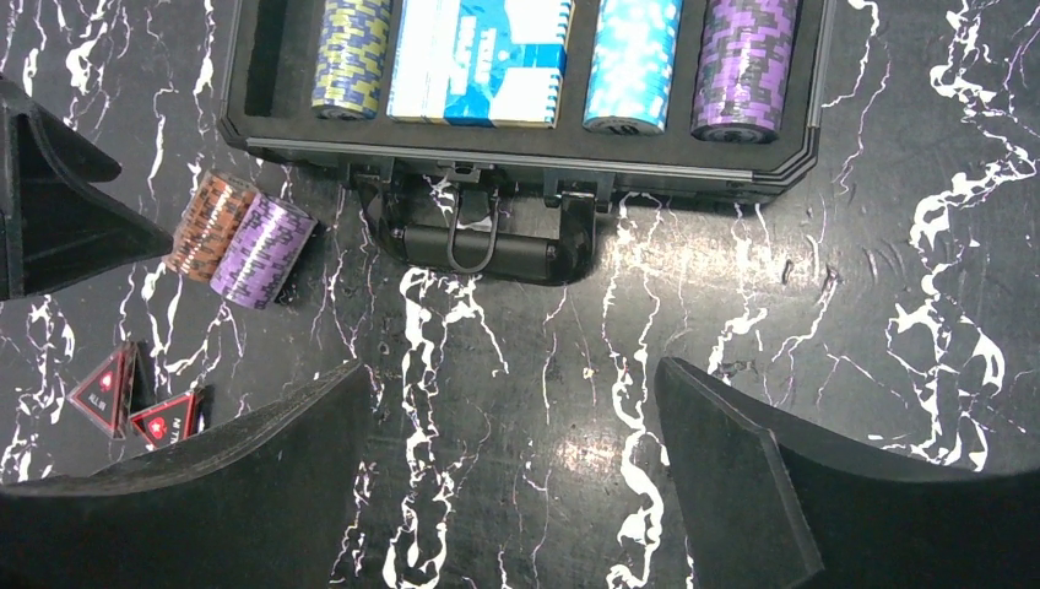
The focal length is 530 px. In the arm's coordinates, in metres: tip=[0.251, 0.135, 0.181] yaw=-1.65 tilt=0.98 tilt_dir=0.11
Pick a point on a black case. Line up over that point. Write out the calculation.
Black case: at (564, 165)
Spot straight below the gripper: (594, 354)
Error right in the picture: about -0.006 m
Error up in the picture: about 0.095 m
Picture right, in the arm's axes = (cos(yaw), sin(yaw)) = (cos(-1.65), sin(-1.65)) = (-0.079, -0.997)
Picture up, in the arm's axes = (-sin(yaw), cos(yaw)) = (0.997, -0.079)
Move = error right * picture right + error up * picture up = -0.006 * (-0.079, -0.997) + 0.095 * (0.997, -0.079) = (0.095, -0.002) m
Target = tip + move = (0.251, 0.135) + (0.095, -0.002) = (0.346, 0.133) m
Length of the move = sqrt(0.095^2 + (-0.002)^2) = 0.095 m
Already lined up (within 0.02 m)? 0.095 >= 0.02, so no
